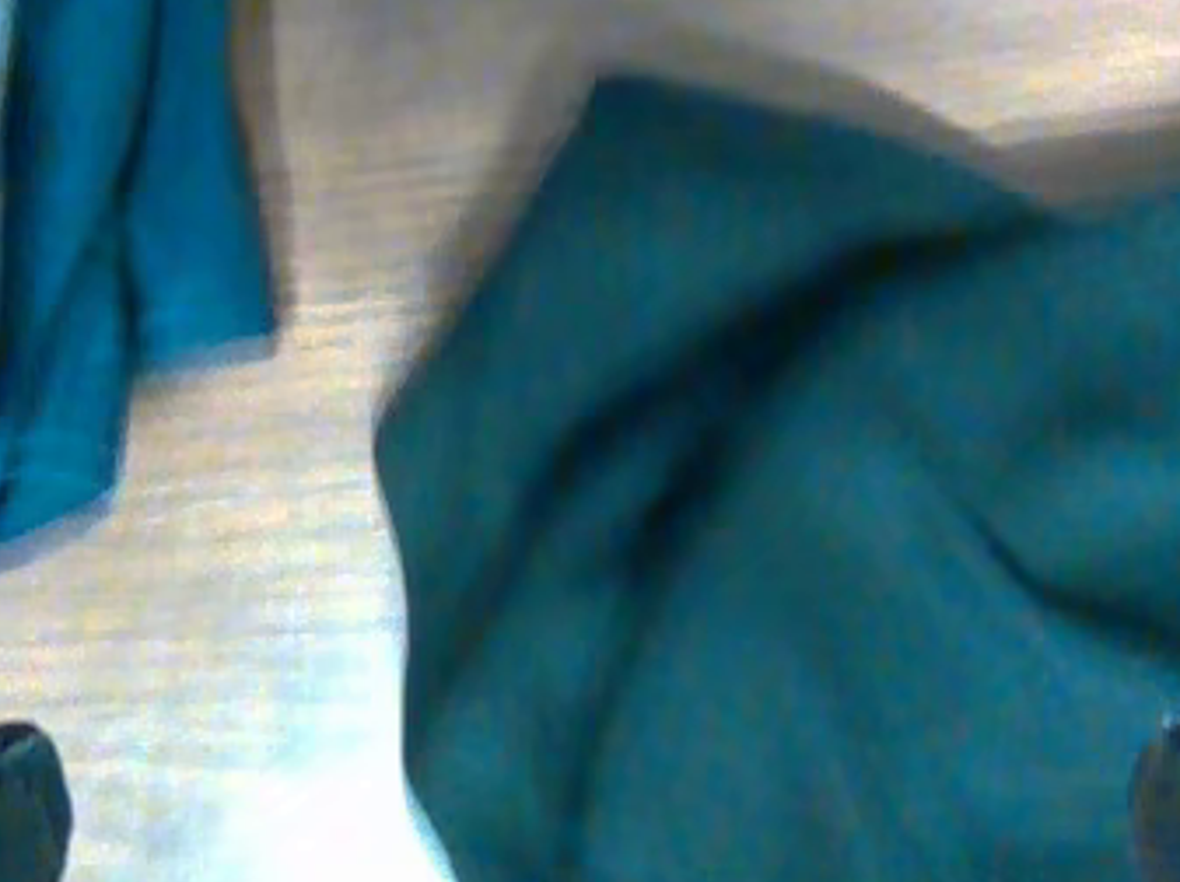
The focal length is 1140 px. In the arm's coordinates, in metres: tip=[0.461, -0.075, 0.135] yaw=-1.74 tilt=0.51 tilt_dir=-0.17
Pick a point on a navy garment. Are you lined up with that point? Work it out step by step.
Navy garment: at (912, 477)
Going straight down, the gripper lands at: (596, 575)
Error right in the picture ≈ 0.064 m
Error up in the picture ≈ 0.021 m
Picture right, in the arm's axes = (cos(yaw), sin(yaw)) = (cos(-1.74), sin(-1.74)) = (-0.168, -0.986)
Picture up, in the arm's axes = (-sin(yaw), cos(yaw)) = (0.986, -0.168)
Move = error right × picture right + error up × picture up = 0.064 × (-0.168, -0.986) + 0.021 × (0.986, -0.168) = (0.010, -0.067) m
New position = tip + move = (0.461, -0.075) + (0.010, -0.067) = (0.471, -0.142) m
Length of the move = √(0.010² + (-0.067)²) = 0.068 m
Lined up (within 0.02 m)? 0.068 ≥ 0.02, so no
